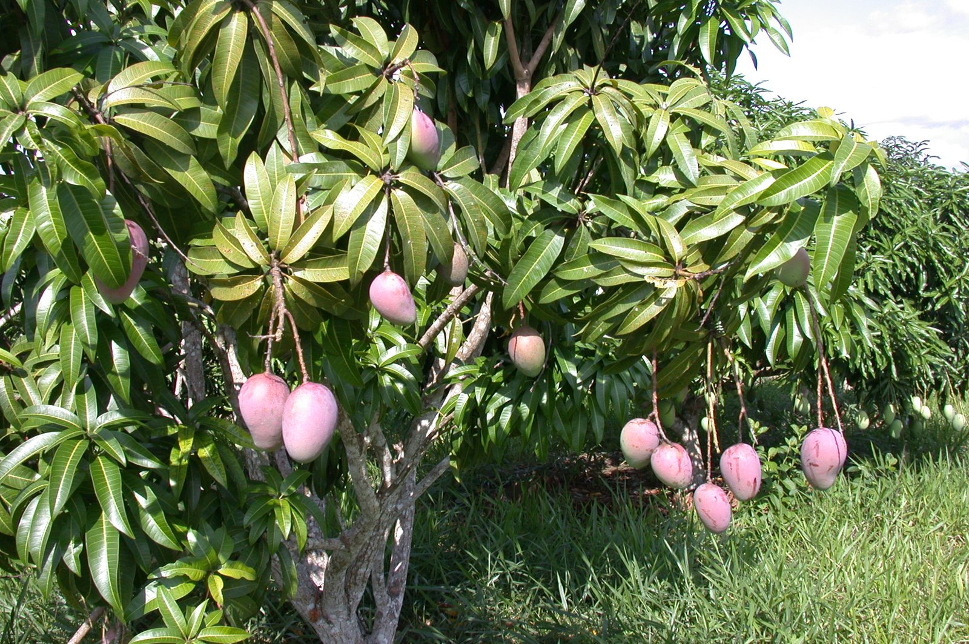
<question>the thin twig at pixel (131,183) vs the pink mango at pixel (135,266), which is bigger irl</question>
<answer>thin twig</answer>
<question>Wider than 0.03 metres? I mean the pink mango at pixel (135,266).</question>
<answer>Yep</answer>
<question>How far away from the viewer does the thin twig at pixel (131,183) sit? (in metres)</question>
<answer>1.7</answer>
